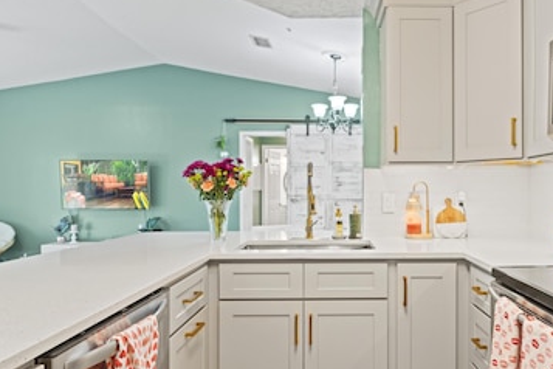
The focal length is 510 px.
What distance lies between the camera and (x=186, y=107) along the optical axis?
743cm

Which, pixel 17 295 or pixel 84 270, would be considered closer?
pixel 17 295

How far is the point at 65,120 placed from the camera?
25.4ft

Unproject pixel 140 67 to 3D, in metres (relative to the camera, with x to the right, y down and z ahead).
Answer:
(-1.90, -1.67, 7.57)

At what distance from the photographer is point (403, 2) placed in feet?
8.78

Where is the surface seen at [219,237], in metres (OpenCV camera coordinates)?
(-0.31, 0.30, 2.94)

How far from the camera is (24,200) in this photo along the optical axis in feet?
25.5

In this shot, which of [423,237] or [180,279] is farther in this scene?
[423,237]

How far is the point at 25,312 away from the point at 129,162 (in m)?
6.31

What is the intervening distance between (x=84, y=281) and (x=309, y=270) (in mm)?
1079

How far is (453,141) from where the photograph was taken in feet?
8.54

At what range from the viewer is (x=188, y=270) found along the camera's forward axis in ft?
6.90

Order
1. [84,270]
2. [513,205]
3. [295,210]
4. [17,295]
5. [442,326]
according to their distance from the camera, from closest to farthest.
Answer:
[17,295], [84,270], [442,326], [513,205], [295,210]

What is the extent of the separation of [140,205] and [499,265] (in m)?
6.08

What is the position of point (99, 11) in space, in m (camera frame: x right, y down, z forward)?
(-1.65, -1.65, 5.12)

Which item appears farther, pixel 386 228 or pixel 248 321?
pixel 386 228

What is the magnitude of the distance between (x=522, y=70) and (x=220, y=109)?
5405 millimetres

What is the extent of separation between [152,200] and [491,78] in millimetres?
5729

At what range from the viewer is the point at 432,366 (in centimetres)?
238

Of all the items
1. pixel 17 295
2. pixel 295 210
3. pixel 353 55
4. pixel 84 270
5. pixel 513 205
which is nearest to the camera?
pixel 17 295

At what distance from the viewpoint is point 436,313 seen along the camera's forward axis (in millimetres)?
2366

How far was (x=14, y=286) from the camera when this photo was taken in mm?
1649

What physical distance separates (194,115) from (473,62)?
5.34m
